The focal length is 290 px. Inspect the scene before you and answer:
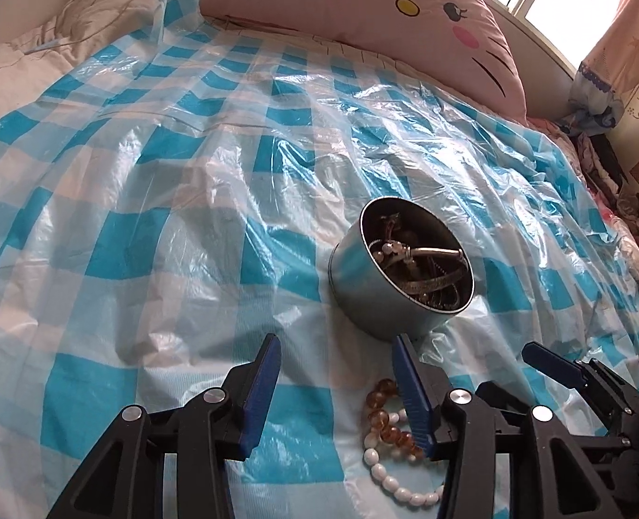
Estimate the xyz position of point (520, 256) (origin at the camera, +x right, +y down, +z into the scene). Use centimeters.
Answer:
(22.3, -0.5, 26.6)

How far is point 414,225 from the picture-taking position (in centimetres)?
22.8

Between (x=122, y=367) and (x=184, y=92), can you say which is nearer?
(x=122, y=367)

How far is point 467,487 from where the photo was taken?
0.04 meters

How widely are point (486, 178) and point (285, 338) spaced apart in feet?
1.15

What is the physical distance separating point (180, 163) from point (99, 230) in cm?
8.4

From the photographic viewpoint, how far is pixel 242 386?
8.4 cm

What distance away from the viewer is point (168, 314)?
140mm

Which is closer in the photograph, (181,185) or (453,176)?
(181,185)

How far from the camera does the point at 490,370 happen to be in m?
0.19

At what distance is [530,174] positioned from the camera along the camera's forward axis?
0.52 meters

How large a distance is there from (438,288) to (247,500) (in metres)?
0.18

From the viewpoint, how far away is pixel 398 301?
6.39 inches

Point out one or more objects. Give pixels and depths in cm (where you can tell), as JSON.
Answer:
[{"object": "white bead bracelet", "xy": [399, 481]}, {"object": "silver bangle", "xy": [430, 255]}, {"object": "round steel bowl", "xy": [385, 282], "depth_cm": 16.1}, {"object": "amber bead bracelet", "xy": [385, 420]}]

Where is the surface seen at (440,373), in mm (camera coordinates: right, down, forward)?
(42, 39, 88)

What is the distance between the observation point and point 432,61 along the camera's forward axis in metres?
0.64

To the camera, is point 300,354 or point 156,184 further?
point 156,184

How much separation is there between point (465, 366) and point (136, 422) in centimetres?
20.8
